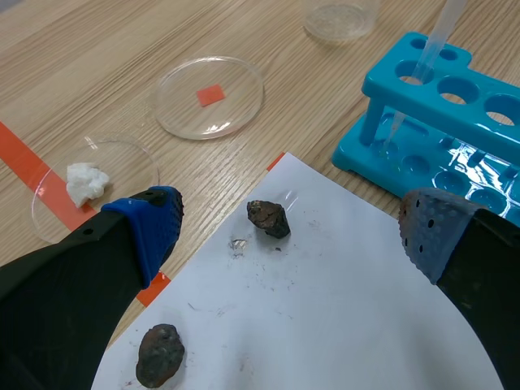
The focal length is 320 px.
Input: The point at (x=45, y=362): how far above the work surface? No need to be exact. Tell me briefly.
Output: It's 0.12 meters up.
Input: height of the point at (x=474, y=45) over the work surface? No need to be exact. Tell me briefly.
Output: It's 0.00 meters up.
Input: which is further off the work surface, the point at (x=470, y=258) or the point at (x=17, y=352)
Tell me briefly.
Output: It's the point at (x=17, y=352).
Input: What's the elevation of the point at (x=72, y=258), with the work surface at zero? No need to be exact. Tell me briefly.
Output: Its height is 0.12 meters.
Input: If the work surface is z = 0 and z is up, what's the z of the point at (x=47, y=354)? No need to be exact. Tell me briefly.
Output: It's 0.12 meters up.
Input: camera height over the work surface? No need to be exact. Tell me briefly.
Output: The camera is at 0.18 meters.
